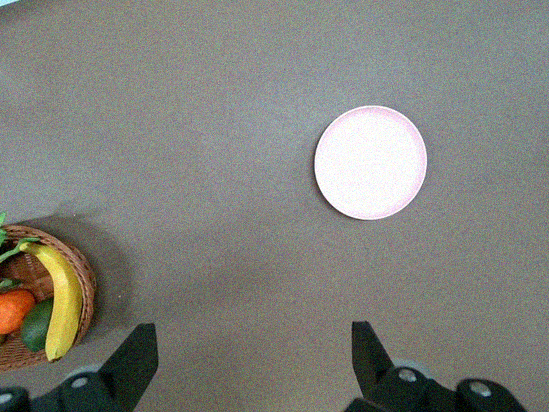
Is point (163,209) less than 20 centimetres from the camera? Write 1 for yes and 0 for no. 0
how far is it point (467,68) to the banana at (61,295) 79.9 centimetres
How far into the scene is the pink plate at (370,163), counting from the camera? 59.5 centimetres
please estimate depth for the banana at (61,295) 54.6 centimetres
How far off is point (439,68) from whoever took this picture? 58.2 centimetres
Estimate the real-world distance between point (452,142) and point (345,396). 52.6 centimetres
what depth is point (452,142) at 59.8 centimetres
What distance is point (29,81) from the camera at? 57.3 centimetres
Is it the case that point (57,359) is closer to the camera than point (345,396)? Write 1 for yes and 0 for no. 1
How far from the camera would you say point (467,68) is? 58.3 centimetres
